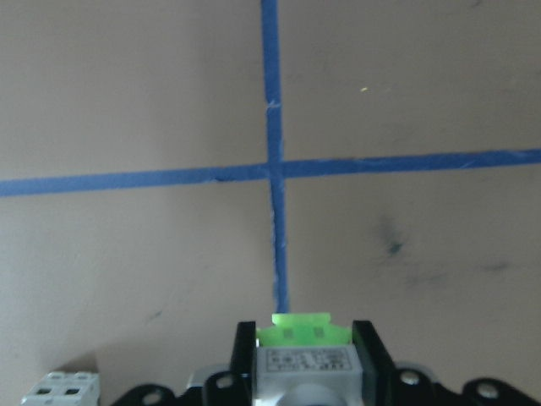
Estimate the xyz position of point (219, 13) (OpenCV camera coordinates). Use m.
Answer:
(-0.040, -0.132, 0.276)

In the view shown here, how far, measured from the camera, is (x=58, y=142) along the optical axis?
0.287 m

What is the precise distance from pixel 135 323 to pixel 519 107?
13.43 inches

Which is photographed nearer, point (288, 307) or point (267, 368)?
point (267, 368)

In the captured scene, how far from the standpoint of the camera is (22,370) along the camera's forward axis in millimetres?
311

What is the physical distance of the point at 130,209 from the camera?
29.4 centimetres

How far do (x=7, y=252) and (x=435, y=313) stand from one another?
0.340 m

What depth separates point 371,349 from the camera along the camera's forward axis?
0.431 ft

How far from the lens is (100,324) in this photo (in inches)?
12.08

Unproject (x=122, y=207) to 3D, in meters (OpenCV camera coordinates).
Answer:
(-0.115, 0.005, 0.294)

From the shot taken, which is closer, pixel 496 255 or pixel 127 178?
pixel 127 178

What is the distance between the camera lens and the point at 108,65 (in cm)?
27.8

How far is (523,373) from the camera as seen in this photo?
0.332 m

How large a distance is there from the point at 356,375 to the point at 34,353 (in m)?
0.289

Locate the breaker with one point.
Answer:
[63,387]

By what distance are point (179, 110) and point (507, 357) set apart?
335 millimetres

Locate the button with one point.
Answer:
(311, 395)

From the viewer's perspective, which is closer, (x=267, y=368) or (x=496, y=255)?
(x=267, y=368)

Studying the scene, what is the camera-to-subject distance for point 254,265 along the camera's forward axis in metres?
0.306
